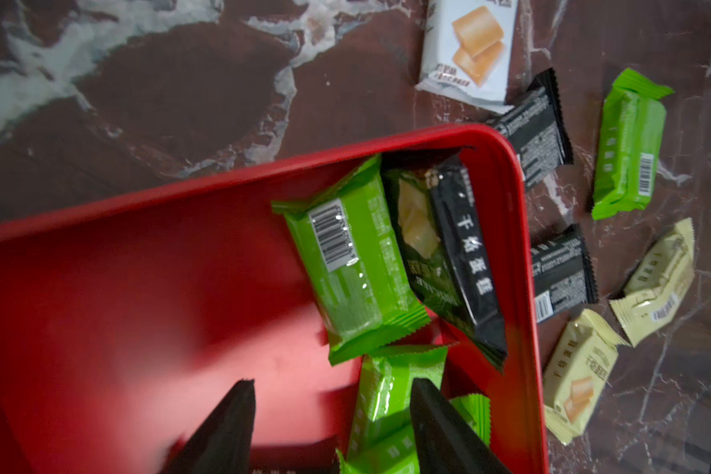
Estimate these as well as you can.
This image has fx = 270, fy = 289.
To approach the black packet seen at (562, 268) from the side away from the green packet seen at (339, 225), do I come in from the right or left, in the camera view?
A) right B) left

A)

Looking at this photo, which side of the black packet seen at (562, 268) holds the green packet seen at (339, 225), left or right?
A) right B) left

B)

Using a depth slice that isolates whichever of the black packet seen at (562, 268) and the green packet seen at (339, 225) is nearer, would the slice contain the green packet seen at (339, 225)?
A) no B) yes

B)

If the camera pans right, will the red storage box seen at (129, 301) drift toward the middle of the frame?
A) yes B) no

B)

